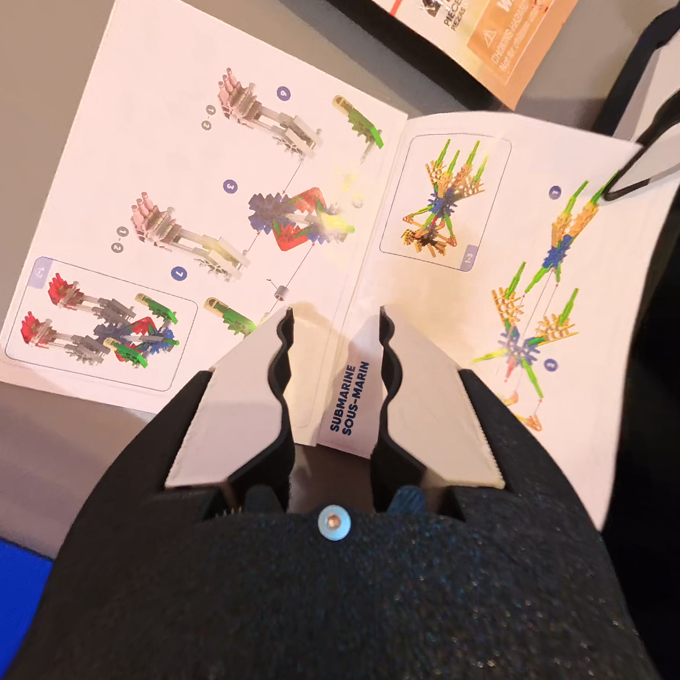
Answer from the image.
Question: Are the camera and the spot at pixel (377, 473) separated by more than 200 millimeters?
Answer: No.

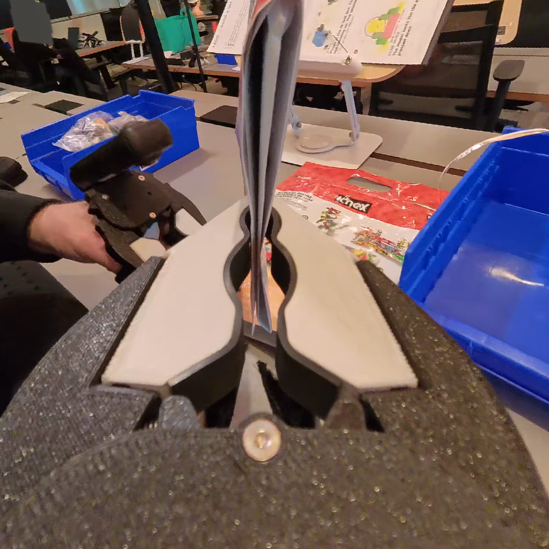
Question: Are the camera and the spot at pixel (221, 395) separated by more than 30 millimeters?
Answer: Yes.

